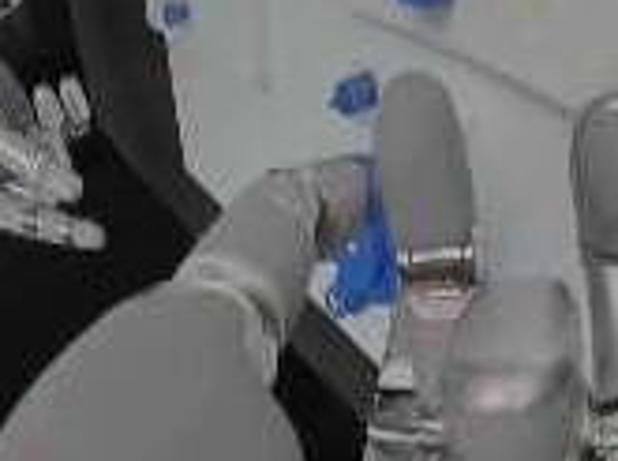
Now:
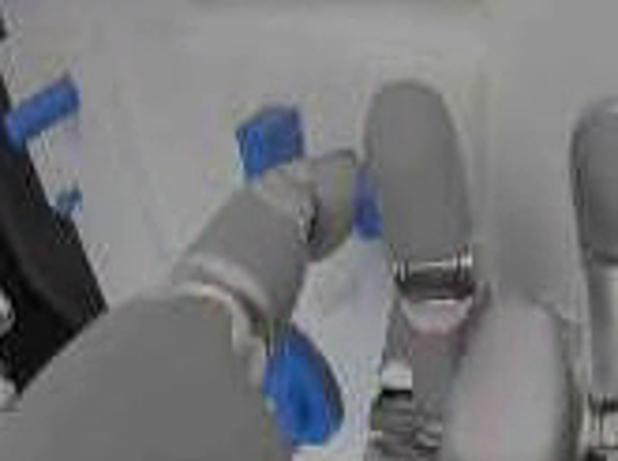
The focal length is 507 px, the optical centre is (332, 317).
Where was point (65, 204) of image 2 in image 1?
[169, 20]
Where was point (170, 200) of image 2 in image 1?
[288, 19]
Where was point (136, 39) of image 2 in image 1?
out of view
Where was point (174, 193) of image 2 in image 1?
[295, 11]
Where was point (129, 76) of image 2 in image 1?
out of view
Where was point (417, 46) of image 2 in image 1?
out of view
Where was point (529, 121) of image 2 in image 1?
out of view
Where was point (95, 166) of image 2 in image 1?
out of view
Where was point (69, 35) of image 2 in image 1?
out of view
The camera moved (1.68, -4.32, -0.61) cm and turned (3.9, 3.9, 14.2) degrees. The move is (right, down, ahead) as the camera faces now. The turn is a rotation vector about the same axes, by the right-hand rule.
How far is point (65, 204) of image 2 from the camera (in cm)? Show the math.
Same point in image 1: (169, 20)
Lens distortion: too large to triangulate
Depth ~ 27.4 cm
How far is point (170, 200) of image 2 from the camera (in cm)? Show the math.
Same point in image 1: (288, 19)
Lens distortion: too large to triangulate
Depth ~ 23.9 cm
